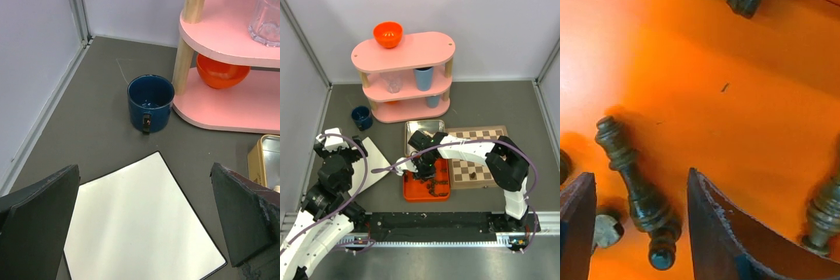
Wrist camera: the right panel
<question>Can you estimate how far pixel (644, 31) is from the dark pawn near (665, 248) in metres? Round it.</question>
<answer>0.08</answer>
<question>Out of pixel (644, 31) and pixel (776, 163), which one is the farther away?</question>
<answer>pixel (776, 163)</answer>
<question>Depth reading at the dark pawn near (665, 248) in metres? Round it.</question>
<answer>0.16</answer>
<question>Pixel (687, 133) — depth in metres? Round it.</question>
<answer>0.16</answer>
<question>I'd like the distance from the camera to pixel (631, 67). (in metres) Round it.</question>
<answer>0.15</answer>
